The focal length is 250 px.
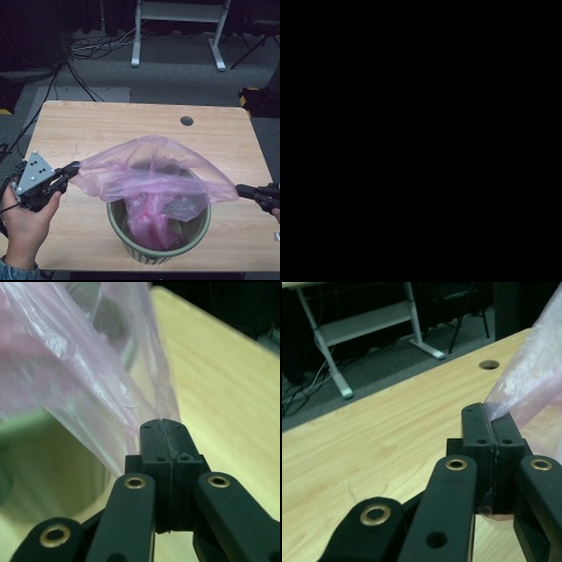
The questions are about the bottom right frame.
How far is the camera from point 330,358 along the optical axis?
1.959 meters

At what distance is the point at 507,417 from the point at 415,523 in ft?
0.234

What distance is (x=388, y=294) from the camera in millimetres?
2084

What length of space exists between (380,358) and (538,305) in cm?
131.7

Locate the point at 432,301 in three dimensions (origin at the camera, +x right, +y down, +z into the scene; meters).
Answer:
(0.083, -0.940, 1.979)

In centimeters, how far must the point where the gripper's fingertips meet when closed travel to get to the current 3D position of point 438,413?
37.3

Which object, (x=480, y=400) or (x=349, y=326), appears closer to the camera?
(x=480, y=400)

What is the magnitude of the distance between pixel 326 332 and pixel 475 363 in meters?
1.605

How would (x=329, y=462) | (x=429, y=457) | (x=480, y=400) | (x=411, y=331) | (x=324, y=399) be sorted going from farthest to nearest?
(x=411, y=331) > (x=324, y=399) > (x=480, y=400) > (x=329, y=462) > (x=429, y=457)

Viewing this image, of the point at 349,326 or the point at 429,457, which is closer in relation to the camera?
the point at 429,457

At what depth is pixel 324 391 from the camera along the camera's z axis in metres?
1.955

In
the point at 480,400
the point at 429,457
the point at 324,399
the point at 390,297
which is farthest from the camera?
the point at 390,297

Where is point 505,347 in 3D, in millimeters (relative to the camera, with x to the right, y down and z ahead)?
(220, -195, 641)

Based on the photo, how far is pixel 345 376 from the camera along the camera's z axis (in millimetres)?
2068

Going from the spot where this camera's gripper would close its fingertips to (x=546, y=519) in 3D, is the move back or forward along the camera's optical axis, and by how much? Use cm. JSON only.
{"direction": "back", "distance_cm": 5.5}

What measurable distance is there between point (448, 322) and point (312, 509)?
236.3 centimetres

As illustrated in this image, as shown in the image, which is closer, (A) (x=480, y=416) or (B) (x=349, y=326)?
(A) (x=480, y=416)

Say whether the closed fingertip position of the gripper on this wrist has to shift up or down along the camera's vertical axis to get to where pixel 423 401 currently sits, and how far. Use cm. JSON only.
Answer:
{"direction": "up", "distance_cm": 4.9}

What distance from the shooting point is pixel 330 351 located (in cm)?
208.8

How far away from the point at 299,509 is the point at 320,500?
2.6cm

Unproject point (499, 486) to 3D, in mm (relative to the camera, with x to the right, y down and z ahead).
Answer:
(27, 22, 84)

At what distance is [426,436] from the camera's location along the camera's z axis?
441mm

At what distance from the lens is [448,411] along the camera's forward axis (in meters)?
0.482

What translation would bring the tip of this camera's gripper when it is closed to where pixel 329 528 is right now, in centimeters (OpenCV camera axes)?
(-14.4, 12.9, 23.5)

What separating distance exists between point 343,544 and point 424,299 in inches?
94.20

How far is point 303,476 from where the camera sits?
0.424 metres

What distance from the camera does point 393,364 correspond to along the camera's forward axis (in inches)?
82.05
